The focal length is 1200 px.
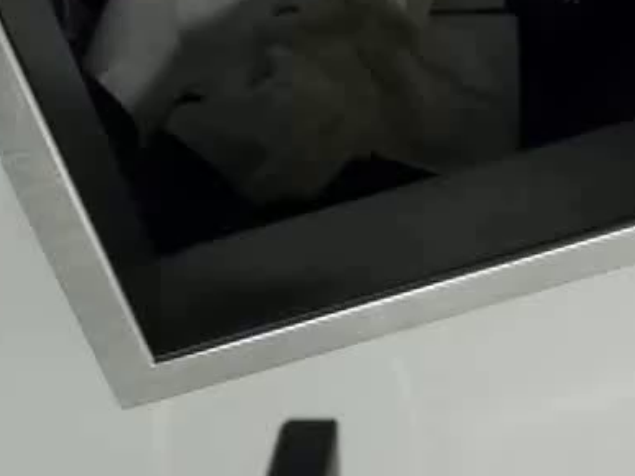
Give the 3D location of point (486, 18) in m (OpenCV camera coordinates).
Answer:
(0.084, -0.108, 0.602)

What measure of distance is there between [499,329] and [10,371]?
184mm

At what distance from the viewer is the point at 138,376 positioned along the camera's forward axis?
1.480 ft

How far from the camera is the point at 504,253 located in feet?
1.47

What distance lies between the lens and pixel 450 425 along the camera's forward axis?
487 millimetres

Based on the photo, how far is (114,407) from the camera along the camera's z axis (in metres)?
0.47

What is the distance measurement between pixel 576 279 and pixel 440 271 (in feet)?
0.17

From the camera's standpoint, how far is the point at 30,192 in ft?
1.35

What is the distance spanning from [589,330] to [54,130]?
0.704 ft

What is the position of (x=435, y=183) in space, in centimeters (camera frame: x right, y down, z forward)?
(5.0, -2.3, 50.8)

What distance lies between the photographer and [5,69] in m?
0.39

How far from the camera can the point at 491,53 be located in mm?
607

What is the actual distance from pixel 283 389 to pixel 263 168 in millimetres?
196

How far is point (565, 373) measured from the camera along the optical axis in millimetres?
480

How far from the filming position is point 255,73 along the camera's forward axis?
2.072 feet

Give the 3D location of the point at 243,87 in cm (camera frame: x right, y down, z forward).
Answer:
(-3.7, -7.6, 62.9)
